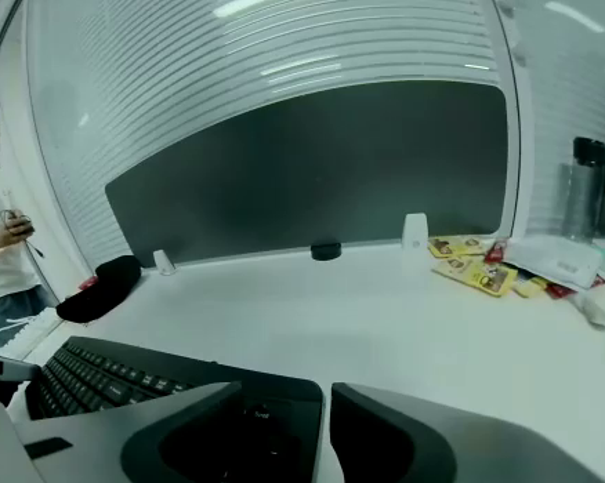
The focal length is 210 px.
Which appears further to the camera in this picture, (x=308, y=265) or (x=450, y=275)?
(x=308, y=265)

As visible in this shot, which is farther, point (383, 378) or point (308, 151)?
point (308, 151)

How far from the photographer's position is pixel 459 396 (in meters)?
0.114

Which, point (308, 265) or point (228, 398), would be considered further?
point (308, 265)

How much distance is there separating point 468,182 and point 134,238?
68.6 cm

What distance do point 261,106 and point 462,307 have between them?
370 millimetres

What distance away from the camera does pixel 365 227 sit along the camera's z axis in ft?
1.097

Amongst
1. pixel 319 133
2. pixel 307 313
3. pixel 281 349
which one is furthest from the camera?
pixel 319 133

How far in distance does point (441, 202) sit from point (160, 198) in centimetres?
50.6

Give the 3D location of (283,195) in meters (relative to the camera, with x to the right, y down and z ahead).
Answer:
(-0.030, -0.075, 0.338)

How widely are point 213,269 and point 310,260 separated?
0.629 ft

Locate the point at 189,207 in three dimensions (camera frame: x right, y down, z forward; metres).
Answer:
(-0.216, -0.071, 0.374)

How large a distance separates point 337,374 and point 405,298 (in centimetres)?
12.1

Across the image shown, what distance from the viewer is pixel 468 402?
108 millimetres

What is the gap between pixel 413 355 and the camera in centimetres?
15.9

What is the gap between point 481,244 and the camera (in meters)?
0.269

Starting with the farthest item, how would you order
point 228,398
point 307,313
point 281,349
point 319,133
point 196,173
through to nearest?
point 196,173 → point 319,133 → point 307,313 → point 281,349 → point 228,398

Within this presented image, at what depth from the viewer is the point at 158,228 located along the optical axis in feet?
1.332

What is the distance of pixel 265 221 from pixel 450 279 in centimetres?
29.3

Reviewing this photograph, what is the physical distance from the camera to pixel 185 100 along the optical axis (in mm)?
325

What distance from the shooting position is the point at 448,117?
0.251 metres

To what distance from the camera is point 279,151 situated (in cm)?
31.2

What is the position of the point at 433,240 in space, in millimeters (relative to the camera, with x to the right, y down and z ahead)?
(209, -7, 308)
